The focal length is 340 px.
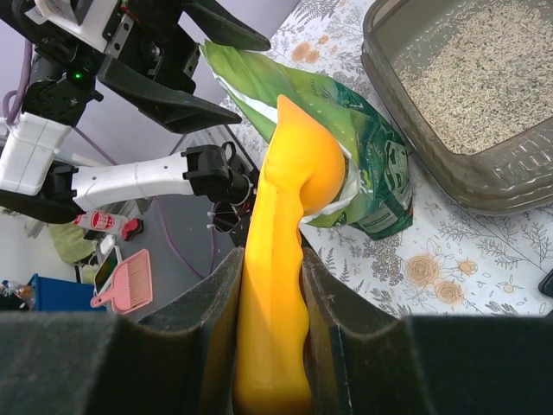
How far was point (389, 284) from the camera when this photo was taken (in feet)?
1.543

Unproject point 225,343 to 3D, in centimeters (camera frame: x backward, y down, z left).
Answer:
(-8.2, 3.2, 1.3)

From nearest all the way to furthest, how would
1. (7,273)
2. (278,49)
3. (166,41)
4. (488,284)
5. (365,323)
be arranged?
1. (365,323)
2. (166,41)
3. (488,284)
4. (278,49)
5. (7,273)

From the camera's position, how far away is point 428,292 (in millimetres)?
436

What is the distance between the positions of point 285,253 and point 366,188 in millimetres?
284

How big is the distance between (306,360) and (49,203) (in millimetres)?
575

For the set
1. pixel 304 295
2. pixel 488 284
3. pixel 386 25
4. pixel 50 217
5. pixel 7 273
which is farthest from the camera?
pixel 7 273

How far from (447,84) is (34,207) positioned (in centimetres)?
65.3

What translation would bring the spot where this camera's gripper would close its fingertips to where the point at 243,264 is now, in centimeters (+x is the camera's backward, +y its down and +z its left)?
(2.7, 0.0, 1.1)

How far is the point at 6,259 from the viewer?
2.314m

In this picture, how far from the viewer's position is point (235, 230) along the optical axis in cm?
68.7

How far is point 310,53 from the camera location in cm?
68.8

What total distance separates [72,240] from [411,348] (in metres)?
3.162

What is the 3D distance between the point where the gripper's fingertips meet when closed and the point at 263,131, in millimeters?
181

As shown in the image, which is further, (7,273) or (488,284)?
(7,273)

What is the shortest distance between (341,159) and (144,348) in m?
0.168

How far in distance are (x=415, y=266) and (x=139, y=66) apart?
0.404 metres

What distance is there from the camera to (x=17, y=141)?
0.429 metres

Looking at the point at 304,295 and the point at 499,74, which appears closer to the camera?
the point at 304,295

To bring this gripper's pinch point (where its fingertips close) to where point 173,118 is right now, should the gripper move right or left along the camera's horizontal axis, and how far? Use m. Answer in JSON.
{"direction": "left", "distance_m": 0.100}

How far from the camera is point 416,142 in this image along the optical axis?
1.364 feet

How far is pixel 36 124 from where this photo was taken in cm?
40.9

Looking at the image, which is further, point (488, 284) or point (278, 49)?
point (278, 49)

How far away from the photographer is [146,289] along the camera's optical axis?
0.818m

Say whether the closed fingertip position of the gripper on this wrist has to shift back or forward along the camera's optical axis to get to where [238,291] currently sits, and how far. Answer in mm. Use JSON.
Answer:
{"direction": "back", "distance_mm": 41}

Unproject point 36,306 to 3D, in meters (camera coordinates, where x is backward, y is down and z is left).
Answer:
(-1.986, 0.563, 1.421)

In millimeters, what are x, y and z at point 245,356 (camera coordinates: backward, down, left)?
(-102, 44, 9)
